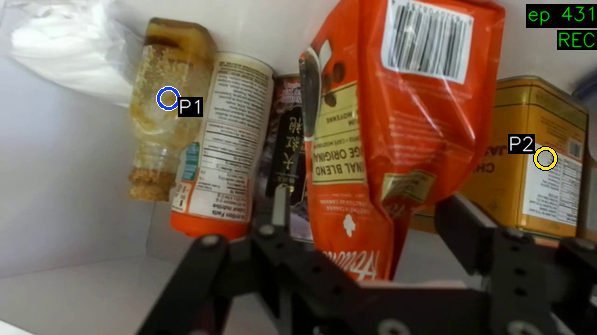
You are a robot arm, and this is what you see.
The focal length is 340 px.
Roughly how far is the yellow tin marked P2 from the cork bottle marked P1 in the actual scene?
24.6 cm

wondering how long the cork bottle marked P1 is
12.0 cm

